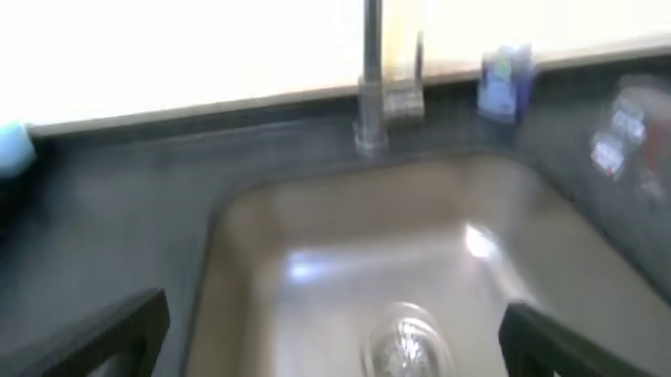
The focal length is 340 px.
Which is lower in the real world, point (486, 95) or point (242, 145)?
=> point (242, 145)
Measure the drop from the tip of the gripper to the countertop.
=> 0.211 m
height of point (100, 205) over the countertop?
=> 0.000 m
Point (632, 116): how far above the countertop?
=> 0.062 m
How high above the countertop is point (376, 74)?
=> 0.102 m
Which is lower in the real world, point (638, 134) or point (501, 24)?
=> point (638, 134)
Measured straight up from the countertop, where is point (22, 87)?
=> 0.112 m
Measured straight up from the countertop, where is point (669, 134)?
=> 0.041 m
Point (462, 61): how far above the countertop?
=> 0.061 m
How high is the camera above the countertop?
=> 0.303 m
